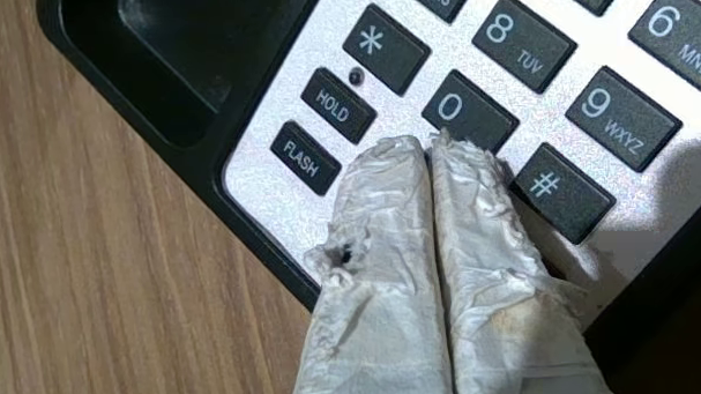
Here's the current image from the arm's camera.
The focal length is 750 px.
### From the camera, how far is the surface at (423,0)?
13.6 centimeters

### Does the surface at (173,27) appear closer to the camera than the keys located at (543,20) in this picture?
no

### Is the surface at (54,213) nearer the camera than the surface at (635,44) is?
no

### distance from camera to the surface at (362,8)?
14.4 centimeters

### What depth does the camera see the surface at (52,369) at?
22.4 centimeters

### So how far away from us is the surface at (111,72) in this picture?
18.0 centimeters

